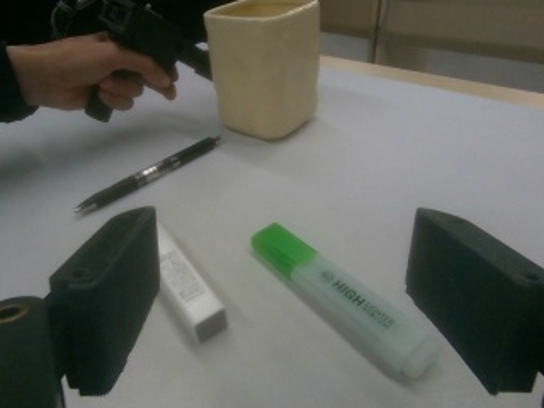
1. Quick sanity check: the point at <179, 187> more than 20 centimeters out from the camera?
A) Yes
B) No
A) Yes
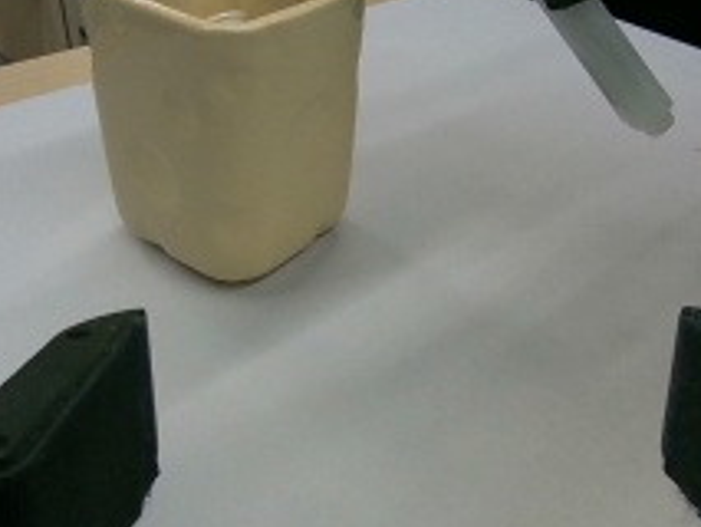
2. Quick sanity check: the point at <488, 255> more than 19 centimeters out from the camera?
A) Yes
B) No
A) Yes
